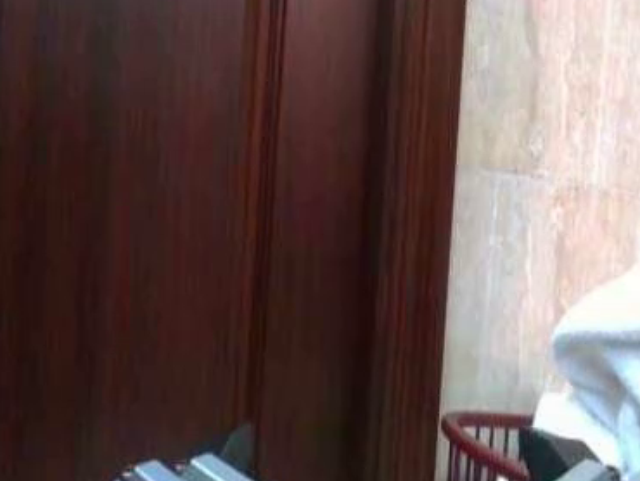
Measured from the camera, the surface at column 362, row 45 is 70.5 cm away.
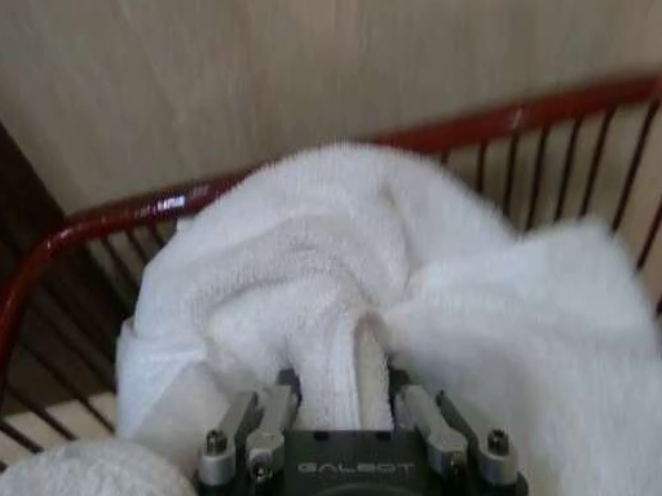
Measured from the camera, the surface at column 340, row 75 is 24.9 cm away.
